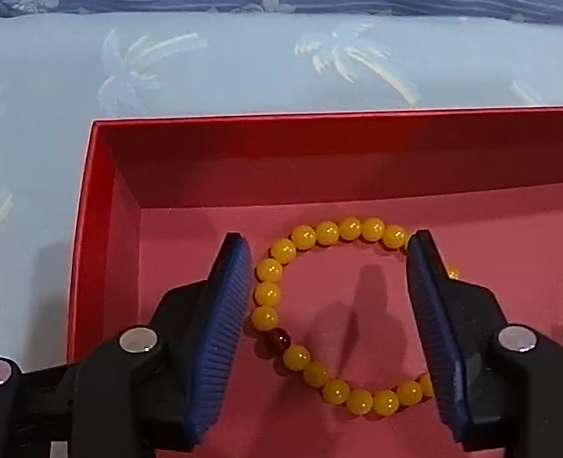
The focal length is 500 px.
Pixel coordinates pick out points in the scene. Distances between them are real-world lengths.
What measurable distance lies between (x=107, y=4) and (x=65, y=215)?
0.440ft

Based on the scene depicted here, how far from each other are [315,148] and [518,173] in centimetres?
7.4

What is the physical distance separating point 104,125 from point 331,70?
10.3cm

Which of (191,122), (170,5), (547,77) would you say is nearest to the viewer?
(191,122)

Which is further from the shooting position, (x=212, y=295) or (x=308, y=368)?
(x=308, y=368)

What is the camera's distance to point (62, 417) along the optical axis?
0.07 meters

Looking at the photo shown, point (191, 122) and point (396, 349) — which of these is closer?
point (191, 122)

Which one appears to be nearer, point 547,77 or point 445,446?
point 445,446

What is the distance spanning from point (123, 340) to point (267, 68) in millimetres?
140

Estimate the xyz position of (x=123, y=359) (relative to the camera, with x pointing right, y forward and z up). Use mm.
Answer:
(-26, 79, -23)

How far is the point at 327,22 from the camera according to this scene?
0.676ft

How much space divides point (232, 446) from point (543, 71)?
197mm

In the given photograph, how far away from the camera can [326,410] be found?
14.1 cm

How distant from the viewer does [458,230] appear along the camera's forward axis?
0.527 ft

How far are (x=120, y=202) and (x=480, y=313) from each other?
0.10 meters

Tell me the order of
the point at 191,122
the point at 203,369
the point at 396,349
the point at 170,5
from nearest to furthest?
the point at 203,369
the point at 191,122
the point at 396,349
the point at 170,5

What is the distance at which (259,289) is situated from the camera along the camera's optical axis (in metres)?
0.15

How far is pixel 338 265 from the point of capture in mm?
157

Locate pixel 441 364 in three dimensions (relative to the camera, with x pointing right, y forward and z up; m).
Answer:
(0.028, 0.085, -0.025)

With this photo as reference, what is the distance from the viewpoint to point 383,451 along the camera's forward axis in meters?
0.14

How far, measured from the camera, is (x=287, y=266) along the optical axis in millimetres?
157

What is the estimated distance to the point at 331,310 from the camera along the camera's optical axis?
15.2 cm

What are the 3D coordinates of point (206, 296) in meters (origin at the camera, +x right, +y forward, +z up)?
(-0.015, 0.097, -0.014)
